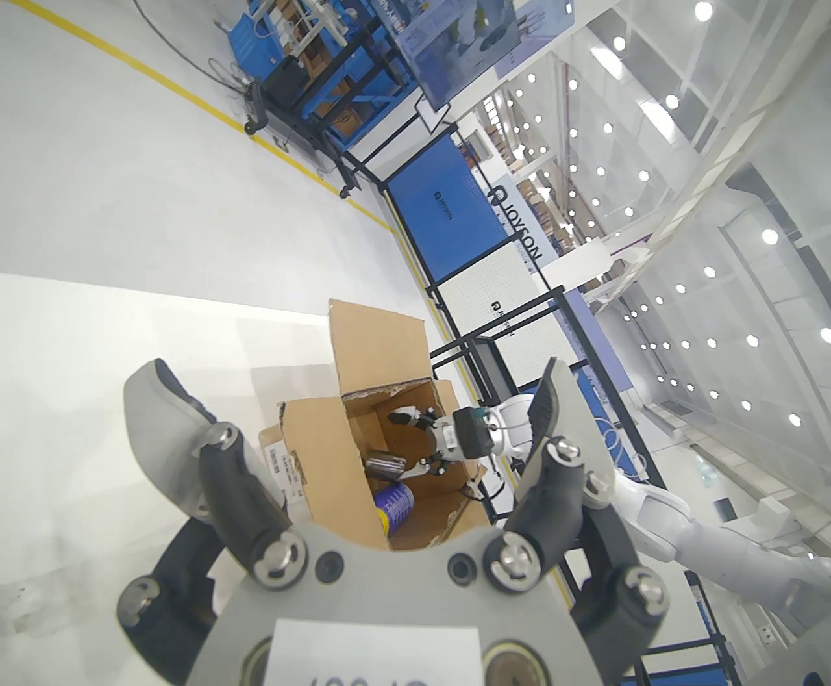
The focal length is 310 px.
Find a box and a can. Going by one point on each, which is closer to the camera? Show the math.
Box: at (315, 449), depth ≈ 28.2 cm
Can: at (393, 501), depth ≈ 51.8 cm
Depths: 28.2 < 51.8
Answer: box
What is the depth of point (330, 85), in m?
2.465
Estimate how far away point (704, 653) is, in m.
2.223
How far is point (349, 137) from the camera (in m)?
3.051
